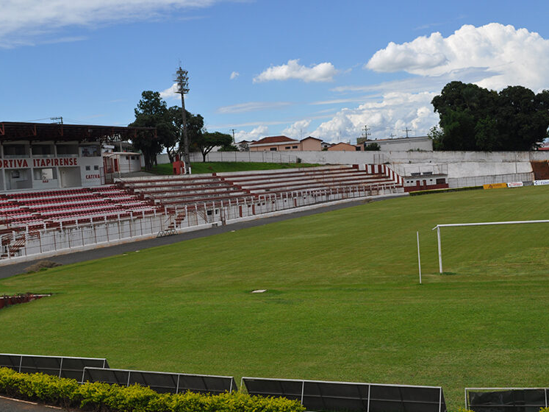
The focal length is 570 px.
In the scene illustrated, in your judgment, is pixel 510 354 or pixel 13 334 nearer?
pixel 510 354

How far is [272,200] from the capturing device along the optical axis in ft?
181

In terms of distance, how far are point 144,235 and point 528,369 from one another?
108 ft

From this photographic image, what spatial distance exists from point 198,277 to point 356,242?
10.00 m

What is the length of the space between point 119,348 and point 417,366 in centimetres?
660

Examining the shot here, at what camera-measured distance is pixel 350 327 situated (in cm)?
1284

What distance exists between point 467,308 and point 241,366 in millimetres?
5903

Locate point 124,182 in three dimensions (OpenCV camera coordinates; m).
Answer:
(-14.28, -2.27, 54.43)

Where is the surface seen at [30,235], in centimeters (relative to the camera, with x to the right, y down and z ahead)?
(-1386, 165, 3249)

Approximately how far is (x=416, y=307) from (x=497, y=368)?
15.0 feet

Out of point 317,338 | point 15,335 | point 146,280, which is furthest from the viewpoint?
point 146,280

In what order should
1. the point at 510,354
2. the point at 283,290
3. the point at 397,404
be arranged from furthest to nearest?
the point at 283,290 > the point at 510,354 > the point at 397,404

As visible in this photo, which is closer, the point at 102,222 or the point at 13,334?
the point at 13,334

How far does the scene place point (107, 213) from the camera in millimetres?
42761

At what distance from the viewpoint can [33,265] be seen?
28054 millimetres

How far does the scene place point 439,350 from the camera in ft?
35.3

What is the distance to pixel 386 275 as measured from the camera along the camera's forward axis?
62.9 ft

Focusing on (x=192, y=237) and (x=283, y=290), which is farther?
(x=192, y=237)

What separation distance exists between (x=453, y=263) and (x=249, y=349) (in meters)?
11.0

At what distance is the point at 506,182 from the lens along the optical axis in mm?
79500

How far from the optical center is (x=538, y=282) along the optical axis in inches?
637

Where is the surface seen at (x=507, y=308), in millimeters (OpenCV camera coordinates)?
(5420, 2385, 13242)

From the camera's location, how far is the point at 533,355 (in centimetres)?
1006
